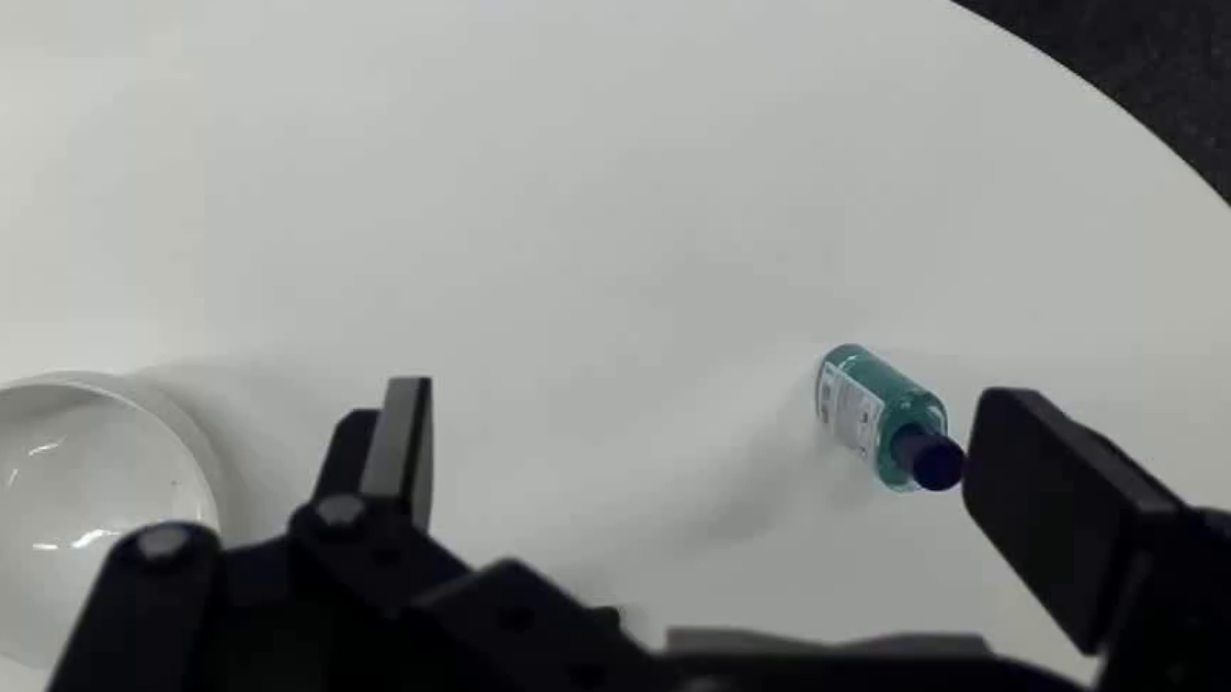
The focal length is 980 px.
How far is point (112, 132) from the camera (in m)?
0.504
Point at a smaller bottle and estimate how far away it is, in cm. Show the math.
Position in the image: (868, 405)
Edges: (857, 455), (921, 387)
Span in the image = √((921 - 857)² + (455 - 387)²) = 93 px
Actual span ≈ 4.3 cm
Depth = focal length × actual span / span in the image = 980 × 4.3 / 93 = 45.3 cm
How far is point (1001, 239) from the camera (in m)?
0.515
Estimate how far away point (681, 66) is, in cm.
49.8
